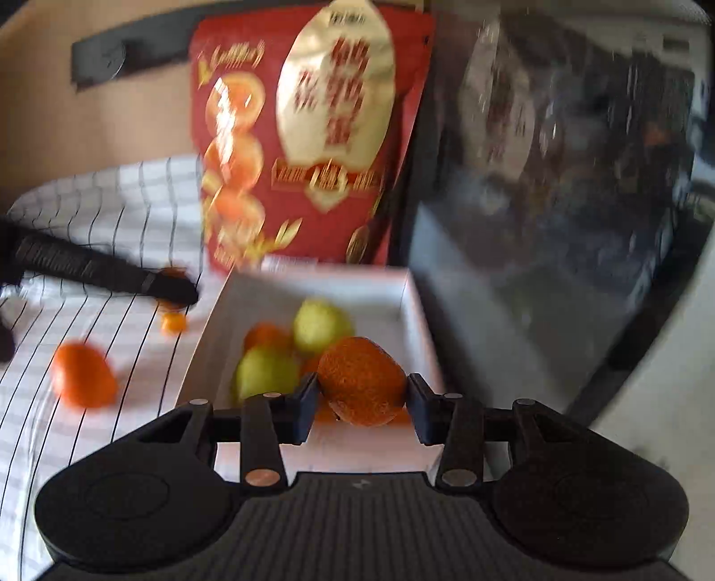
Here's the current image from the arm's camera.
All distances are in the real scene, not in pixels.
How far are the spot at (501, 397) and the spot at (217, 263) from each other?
39.4 centimetres
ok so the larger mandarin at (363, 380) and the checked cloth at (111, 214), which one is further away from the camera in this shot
the checked cloth
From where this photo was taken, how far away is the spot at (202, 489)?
4.9 centimetres
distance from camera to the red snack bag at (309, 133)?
31.2 centimetres
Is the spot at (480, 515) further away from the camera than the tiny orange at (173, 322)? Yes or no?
no
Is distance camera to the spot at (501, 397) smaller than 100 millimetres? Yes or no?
no
